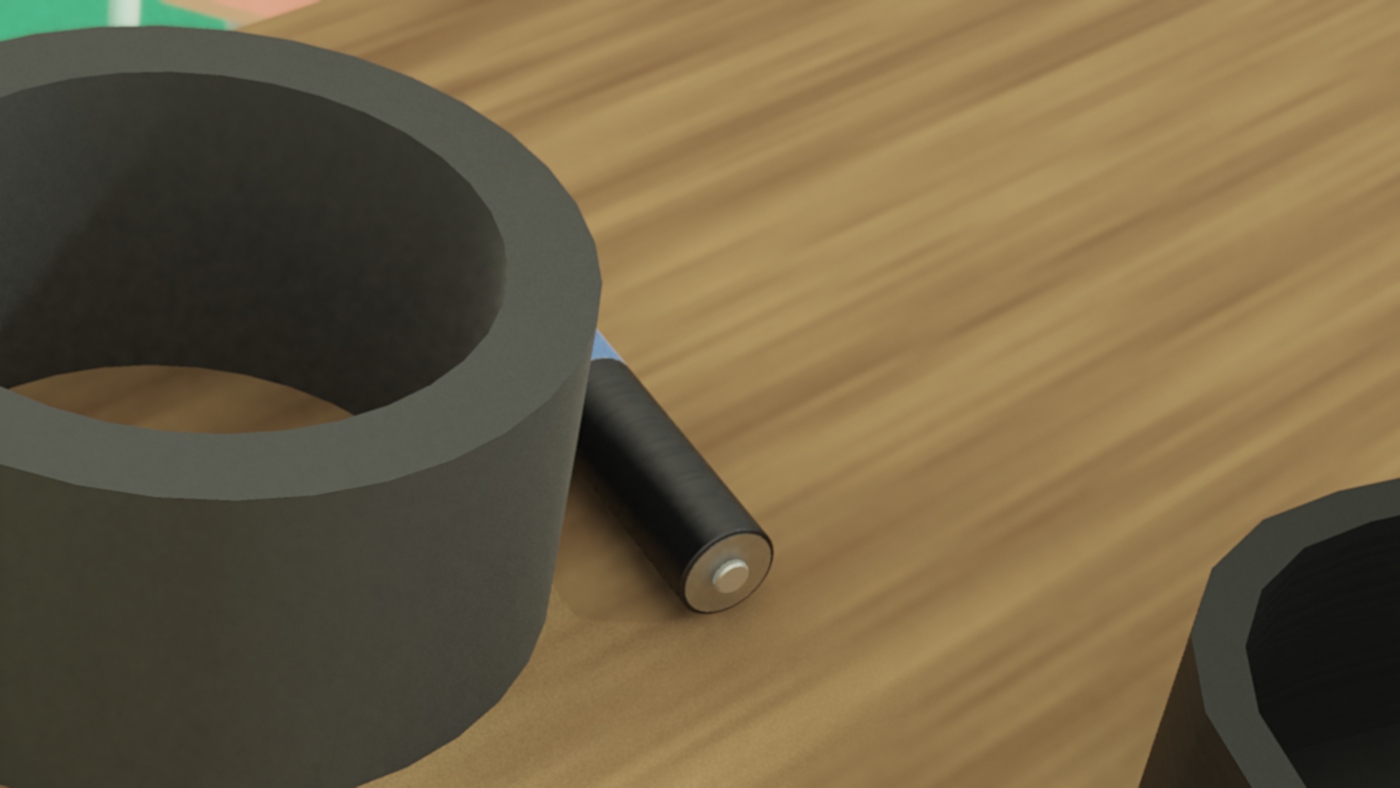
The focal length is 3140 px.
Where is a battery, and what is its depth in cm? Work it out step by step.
Pixel: (666, 491)
Endpoints: (612, 512), (693, 445)
Size in pixels = sqrt((693 - 612)**2 + (512 - 445)**2) = 105 px
Actual size ~ 1.4 cm
Distance from the camera = focal length * actual size / size in pixels = 3140 * 1.4 / 105 = 41.9 cm
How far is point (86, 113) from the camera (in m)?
0.409
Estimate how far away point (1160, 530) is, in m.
0.445
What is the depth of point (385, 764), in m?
0.379
